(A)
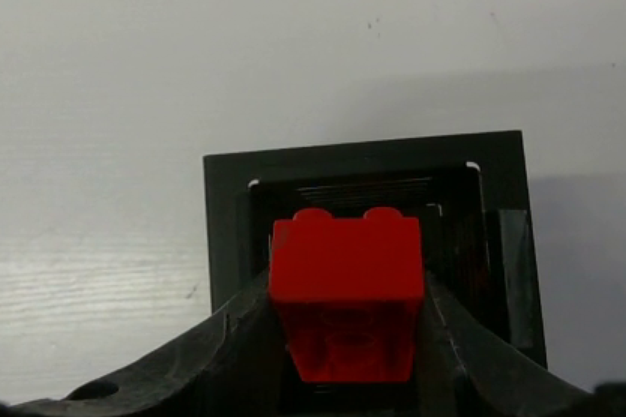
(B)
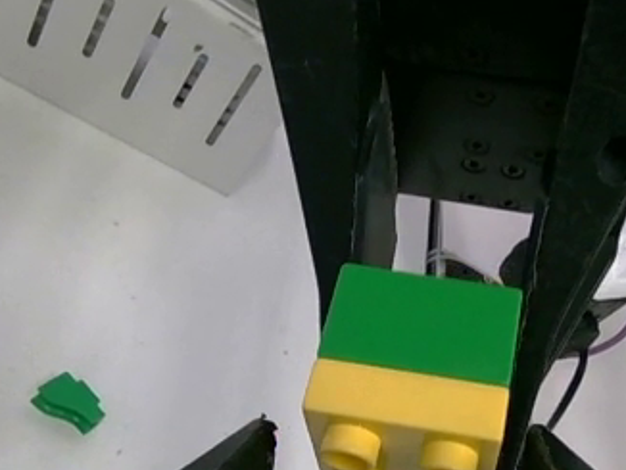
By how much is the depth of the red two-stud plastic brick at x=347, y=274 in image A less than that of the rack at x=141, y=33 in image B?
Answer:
344mm
